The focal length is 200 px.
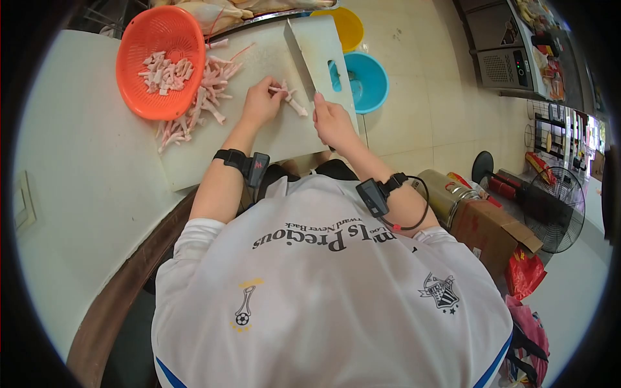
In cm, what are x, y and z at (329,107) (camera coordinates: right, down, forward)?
(2.9, -17.2, 36.6)

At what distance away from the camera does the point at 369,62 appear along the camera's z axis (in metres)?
0.910

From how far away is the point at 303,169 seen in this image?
4.247 feet

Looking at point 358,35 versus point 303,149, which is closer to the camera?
point 303,149

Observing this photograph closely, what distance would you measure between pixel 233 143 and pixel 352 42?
95.9cm

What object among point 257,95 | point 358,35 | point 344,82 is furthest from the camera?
point 358,35

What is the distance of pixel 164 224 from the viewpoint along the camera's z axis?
1.454 ft

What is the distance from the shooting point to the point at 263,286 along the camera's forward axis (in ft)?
0.617

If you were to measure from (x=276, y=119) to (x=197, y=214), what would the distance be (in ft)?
1.003

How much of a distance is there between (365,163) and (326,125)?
102 mm

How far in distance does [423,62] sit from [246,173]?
1.674 metres

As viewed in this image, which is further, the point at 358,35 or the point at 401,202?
the point at 358,35

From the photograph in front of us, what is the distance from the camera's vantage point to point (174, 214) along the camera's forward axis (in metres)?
0.501

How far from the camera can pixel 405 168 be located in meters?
1.530

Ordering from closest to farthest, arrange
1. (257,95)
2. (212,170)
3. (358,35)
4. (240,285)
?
1. (240,285)
2. (212,170)
3. (257,95)
4. (358,35)

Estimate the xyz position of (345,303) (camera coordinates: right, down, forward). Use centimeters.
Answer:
(2.9, 10.4, 16.8)

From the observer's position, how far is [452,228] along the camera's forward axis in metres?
1.056

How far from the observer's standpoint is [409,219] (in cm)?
34.2

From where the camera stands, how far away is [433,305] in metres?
0.153

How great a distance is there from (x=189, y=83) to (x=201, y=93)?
0.055m

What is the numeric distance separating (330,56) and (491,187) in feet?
7.582

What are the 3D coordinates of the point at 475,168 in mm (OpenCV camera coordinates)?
(1793, -292, 1657)

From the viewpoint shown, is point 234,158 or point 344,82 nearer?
point 234,158
